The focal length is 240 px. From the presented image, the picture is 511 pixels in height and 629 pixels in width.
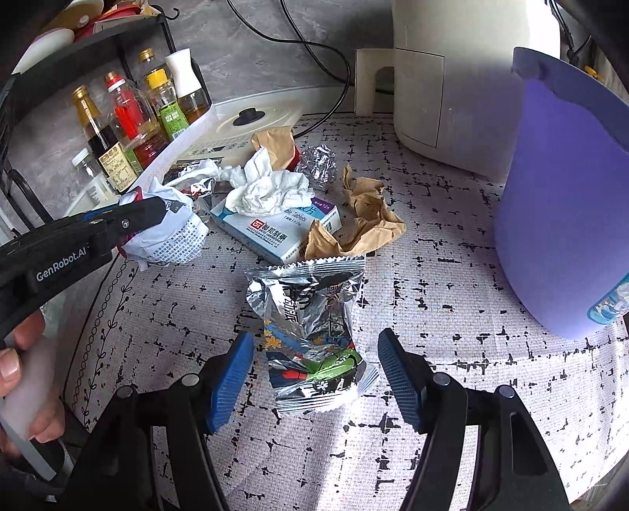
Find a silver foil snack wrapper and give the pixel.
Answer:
(310, 337)

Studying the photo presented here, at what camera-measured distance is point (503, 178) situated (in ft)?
0.675

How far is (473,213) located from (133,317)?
1.138ft

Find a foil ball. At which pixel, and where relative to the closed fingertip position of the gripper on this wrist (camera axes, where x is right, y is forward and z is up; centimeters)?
(318, 163), offset (0.3, 7.7, 13.4)

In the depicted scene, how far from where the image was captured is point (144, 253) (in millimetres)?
130

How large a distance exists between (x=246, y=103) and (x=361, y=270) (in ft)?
1.488

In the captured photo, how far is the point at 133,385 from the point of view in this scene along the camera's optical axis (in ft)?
0.466

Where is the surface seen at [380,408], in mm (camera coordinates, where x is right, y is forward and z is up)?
(39, 121, -81)

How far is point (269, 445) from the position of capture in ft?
0.377

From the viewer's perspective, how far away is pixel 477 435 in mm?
96

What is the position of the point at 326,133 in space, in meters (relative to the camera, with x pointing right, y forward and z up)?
(0.019, 0.321, 0.203)

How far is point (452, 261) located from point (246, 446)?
0.648 feet

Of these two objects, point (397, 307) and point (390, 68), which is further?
point (390, 68)

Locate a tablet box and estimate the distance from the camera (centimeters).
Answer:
(271, 232), 18.1 centimeters

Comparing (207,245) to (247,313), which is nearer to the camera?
(247,313)

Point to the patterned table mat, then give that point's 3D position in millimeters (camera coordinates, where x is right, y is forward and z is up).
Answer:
[451,314], at (95, 146, -31)

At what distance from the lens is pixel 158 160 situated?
309 millimetres

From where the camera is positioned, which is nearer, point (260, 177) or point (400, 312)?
point (400, 312)

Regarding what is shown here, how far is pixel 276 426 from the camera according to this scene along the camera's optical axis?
0.122m

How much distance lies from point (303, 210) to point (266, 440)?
6.61 inches

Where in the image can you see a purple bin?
[562,204]

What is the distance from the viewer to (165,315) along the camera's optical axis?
0.582 feet
